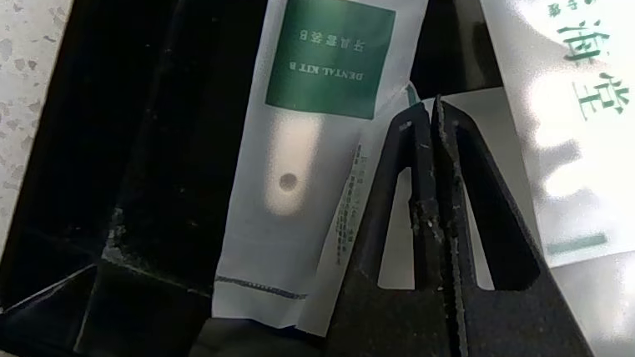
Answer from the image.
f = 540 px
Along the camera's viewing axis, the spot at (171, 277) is 16 centimeters out.
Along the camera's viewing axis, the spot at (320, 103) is 13 centimeters out.
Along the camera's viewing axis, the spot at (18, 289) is 13 centimeters out.
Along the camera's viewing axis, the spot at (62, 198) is 13 centimeters out.
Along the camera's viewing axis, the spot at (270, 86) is 13 centimeters out.
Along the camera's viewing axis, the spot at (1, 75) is 17 centimeters out.
